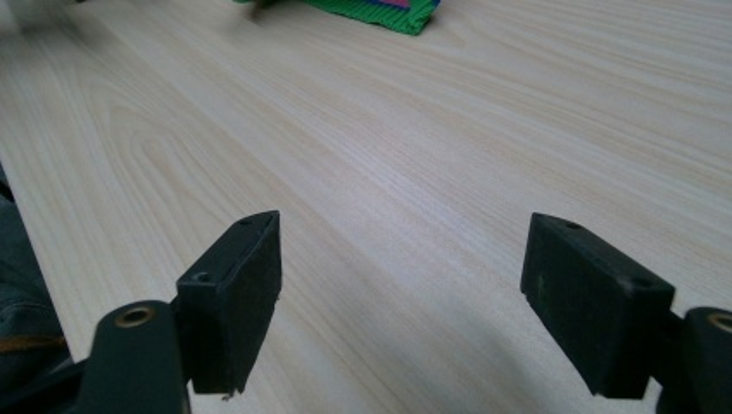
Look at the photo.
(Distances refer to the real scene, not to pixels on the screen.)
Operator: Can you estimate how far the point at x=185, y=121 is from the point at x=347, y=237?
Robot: 13.4 cm
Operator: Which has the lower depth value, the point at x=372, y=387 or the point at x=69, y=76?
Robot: the point at x=372, y=387
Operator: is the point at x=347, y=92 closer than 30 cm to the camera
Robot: yes
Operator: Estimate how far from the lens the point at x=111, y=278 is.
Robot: 16.1 cm
